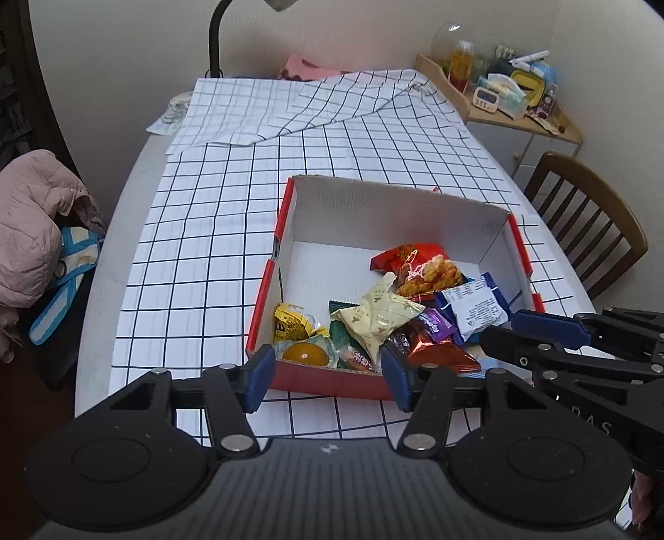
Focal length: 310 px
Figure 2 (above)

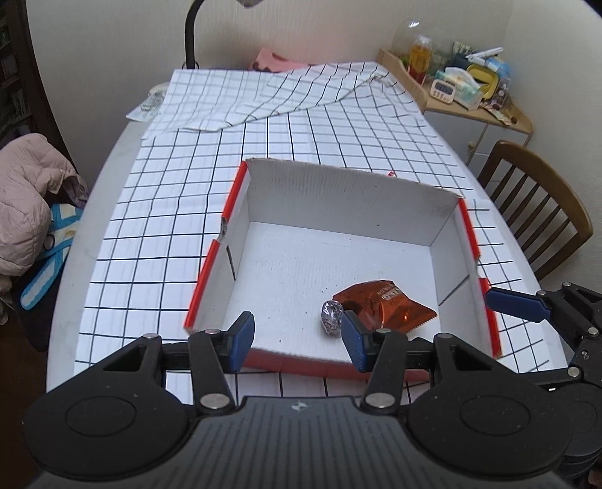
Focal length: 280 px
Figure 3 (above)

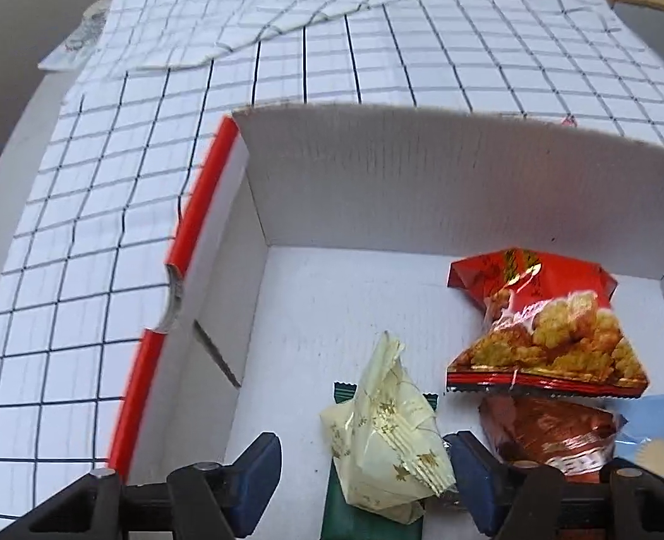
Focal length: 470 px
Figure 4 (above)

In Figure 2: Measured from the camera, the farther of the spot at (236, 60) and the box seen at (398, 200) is the spot at (236, 60).
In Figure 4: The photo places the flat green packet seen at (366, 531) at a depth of 19.8 cm.
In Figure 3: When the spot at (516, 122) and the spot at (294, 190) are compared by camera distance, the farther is the spot at (516, 122).
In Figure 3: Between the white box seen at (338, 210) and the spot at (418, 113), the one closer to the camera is the white box seen at (338, 210).
